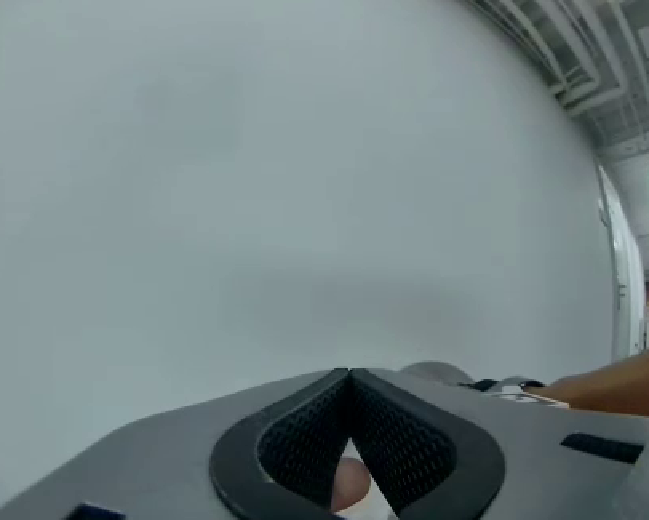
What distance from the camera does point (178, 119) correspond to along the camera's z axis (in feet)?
0.968

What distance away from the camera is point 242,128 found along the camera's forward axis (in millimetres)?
325

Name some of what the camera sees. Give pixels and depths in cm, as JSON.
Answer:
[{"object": "plain grey wall", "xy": [226, 162], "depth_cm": 31.3}]

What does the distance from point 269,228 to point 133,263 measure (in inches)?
7.12

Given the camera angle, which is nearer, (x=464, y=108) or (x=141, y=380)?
(x=141, y=380)

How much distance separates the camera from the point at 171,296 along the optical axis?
273mm

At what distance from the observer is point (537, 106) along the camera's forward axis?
0.787 m

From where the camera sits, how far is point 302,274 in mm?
330

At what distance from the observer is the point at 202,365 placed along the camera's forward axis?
274mm

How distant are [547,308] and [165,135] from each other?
0.994 meters

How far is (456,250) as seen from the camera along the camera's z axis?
435mm

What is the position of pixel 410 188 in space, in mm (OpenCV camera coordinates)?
(155, -132, 413)

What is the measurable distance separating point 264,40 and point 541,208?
0.901 meters

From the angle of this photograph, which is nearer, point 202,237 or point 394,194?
point 202,237

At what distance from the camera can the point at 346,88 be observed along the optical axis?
1.304ft

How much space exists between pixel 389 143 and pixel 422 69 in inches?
12.21

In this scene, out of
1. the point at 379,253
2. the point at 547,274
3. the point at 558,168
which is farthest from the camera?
the point at 558,168

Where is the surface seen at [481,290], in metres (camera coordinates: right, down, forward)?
(0.330, 0.067, 0.449)
